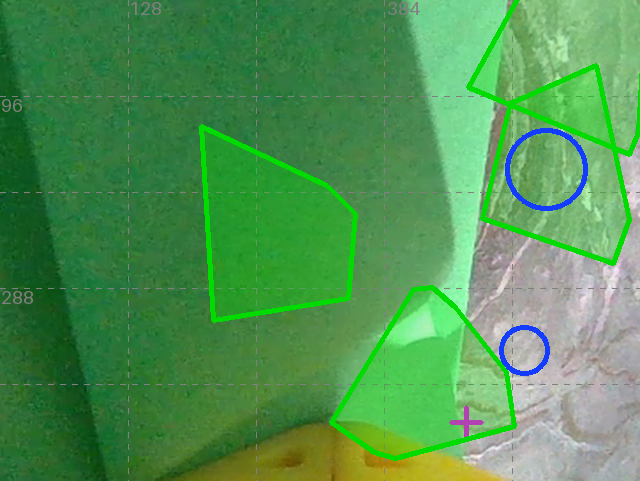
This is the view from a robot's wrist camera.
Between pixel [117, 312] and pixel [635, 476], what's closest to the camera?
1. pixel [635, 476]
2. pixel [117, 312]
2
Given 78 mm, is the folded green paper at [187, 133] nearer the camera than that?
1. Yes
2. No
1
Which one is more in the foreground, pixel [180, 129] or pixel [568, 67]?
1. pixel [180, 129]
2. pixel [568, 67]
1
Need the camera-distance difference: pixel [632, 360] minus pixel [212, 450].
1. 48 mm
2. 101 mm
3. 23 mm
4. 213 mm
2
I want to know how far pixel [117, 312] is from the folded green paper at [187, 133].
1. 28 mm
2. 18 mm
2
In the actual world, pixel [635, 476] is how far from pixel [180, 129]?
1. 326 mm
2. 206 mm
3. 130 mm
2
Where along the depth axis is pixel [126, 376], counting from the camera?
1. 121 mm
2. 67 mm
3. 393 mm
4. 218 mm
2
